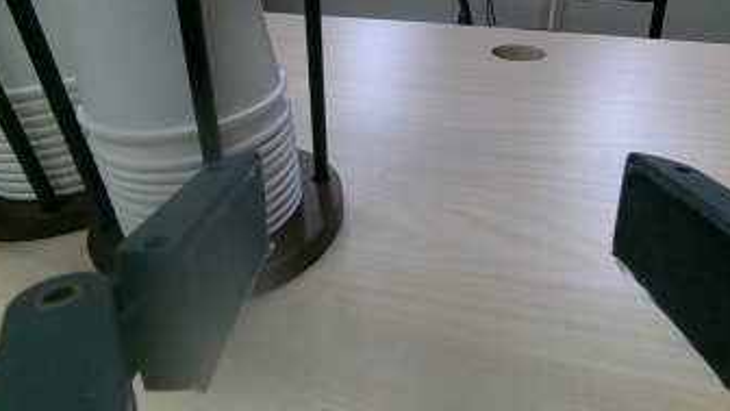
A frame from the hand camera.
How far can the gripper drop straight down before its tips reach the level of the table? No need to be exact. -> 0.07 m
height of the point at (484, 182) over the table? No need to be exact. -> 0.00 m
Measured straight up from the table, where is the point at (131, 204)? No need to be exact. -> 0.04 m
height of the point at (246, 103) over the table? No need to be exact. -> 0.07 m
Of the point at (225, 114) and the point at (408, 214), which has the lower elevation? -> The point at (408, 214)
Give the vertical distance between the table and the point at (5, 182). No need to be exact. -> 0.02 m
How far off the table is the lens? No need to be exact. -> 0.14 m
